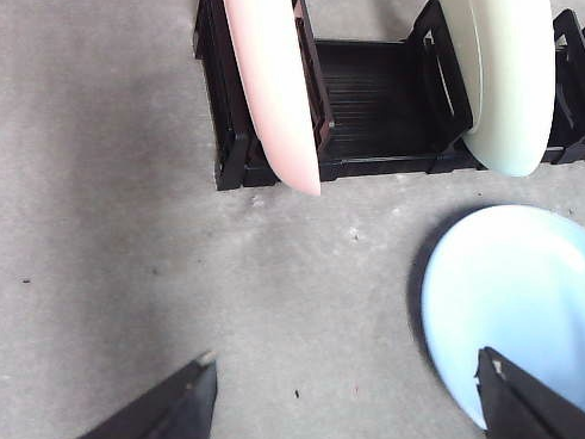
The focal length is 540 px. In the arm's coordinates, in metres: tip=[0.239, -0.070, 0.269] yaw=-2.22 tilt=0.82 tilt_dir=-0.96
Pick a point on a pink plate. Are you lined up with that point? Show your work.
Pink plate: at (269, 56)
Spot straight below the gripper: (227, 435)
Gap right in the picture ≈ -0.014 m (as if seen from straight overhead; perspective puts the point's pixel right of the landing spot)
Gap up in the picture ≈ 0.150 m
Picture right, in the arm's axes = (cos(yaw), sin(yaw)) = (cos(-2.22), sin(-2.22)) = (-0.605, -0.797)
Picture up, in the arm's axes = (-sin(yaw), cos(yaw)) = (0.797, -0.605)
Move = gap right · picture right + gap up · picture up = -0.014 · (-0.605, -0.797) + 0.150 · (0.797, -0.605) = (0.128, -0.080) m
New position = tip + move = (0.239, -0.070) + (0.128, -0.080) = (0.367, -0.150) m
Distance to move = √(0.128² + (-0.080)²) = 0.151 m
Lined up (within 0.02 m)? 0.151 ≥ 0.02, so no
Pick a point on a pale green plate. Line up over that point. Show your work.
Pale green plate: at (508, 51)
Spot straight below the gripper: (227, 435)
Gap right in the picture ≈ 0.119 m
Gap up in the picture ≈ 0.195 m
Picture right, in the arm's axes = (cos(yaw), sin(yaw)) = (cos(-2.22), sin(-2.22)) = (-0.605, -0.797)
Picture up, in the arm's axes = (-sin(yaw), cos(yaw)) = (0.797, -0.605)
Move = gap right · picture right + gap up · picture up = 0.119 · (-0.605, -0.797) + 0.195 · (0.797, -0.605) = (0.083, -0.213) m
New position = tip + move = (0.239, -0.070) + (0.083, -0.213) = (0.322, -0.283) m
Distance to move = √(0.083² + (-0.213)²) = 0.229 m
Already lined up (within 0.02 m)? 0.229 ≥ 0.02, so no
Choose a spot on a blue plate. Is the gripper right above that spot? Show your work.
Blue plate: at (539, 311)
Spot straight below the gripper: (227, 435)
Gap right in the picture ≈ 0.248 m
Gap up in the picture ≈ 0.102 m
Picture right, in the arm's axes = (cos(yaw), sin(yaw)) = (cos(-2.22), sin(-2.22)) = (-0.605, -0.797)
Picture up, in the arm's axes = (-sin(yaw), cos(yaw)) = (0.797, -0.605)
Move = gap right · picture right + gap up · picture up = 0.248 · (-0.605, -0.797) + 0.102 · (0.797, -0.605) = (-0.069, -0.259) m
New position = tip + move = (0.239, -0.070) + (-0.069, -0.259) = (0.170, -0.329) m
Distance to move = √((-0.069)² + (-0.259)²) = 0.268 m
Lined up (within 0.02 m)? 0.268 ≥ 0.02, so no
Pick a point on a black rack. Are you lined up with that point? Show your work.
Black rack: at (371, 105)
Spot straight below the gripper: (227, 435)
Gap right in the picture ≈ 0.092 m
Gap up in the picture ≈ 0.256 m
Picture right, in the arm's axes = (cos(yaw), sin(yaw)) = (cos(-2.22), sin(-2.22)) = (-0.605, -0.797)
Picture up, in the arm's axes = (-sin(yaw), cos(yaw)) = (0.797, -0.605)
Move = gap right · picture right + gap up · picture up = 0.092 · (-0.605, -0.797) + 0.256 · (0.797, -0.605) = (0.148, -0.228) m
New position = tip + move = (0.239, -0.070) + (0.148, -0.228) = (0.387, -0.298) m
Distance to move = √(0.148² + (-0.228)²) = 0.272 m
Lined up (within 0.02 m)? 0.272 ≥ 0.02, so no
